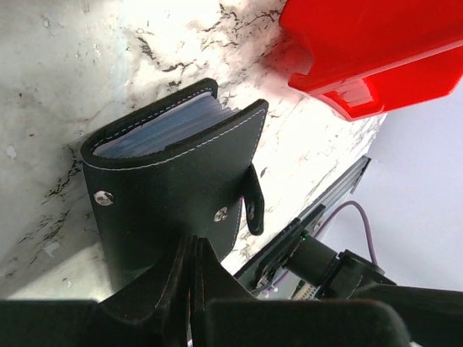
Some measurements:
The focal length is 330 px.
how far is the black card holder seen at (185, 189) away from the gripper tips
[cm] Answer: around 3 cm
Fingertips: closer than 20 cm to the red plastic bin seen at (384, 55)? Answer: yes
